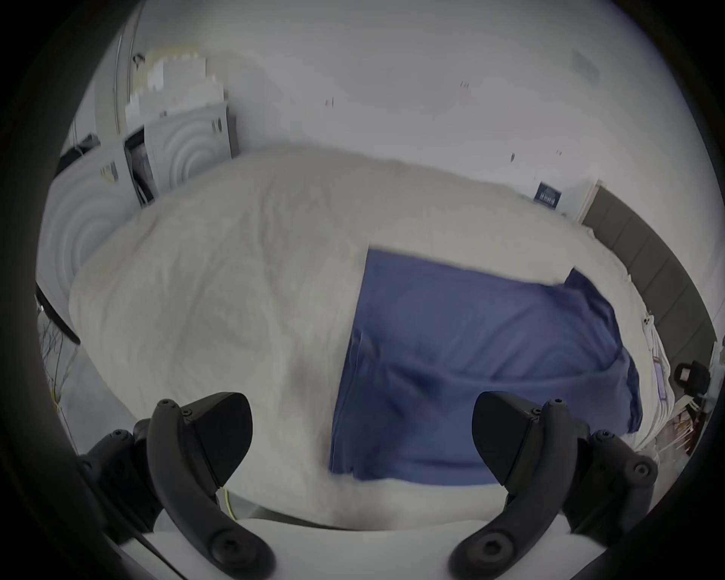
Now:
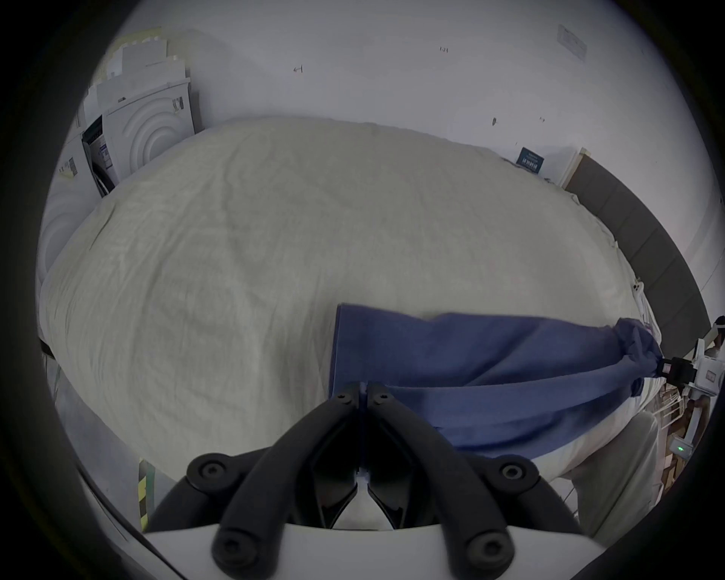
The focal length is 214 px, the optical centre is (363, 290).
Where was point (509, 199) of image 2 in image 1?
[520, 241]
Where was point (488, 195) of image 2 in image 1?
[499, 238]
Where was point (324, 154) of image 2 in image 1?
[350, 195]
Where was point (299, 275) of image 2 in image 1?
[322, 309]
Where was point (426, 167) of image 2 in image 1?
[442, 210]
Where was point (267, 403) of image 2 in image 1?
[287, 407]
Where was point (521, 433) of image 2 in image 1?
hidden
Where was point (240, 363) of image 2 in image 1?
[269, 374]
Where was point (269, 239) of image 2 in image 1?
[298, 275]
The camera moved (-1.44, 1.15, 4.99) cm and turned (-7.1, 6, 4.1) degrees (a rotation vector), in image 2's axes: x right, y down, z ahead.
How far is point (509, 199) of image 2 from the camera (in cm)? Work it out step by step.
In image 1: (520, 241)
Lens distortion: too large to triangulate
Depth ≈ 42.7 cm
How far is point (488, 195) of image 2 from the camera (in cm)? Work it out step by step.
In image 1: (499, 238)
Lens distortion: too large to triangulate
Depth ≈ 40.9 cm
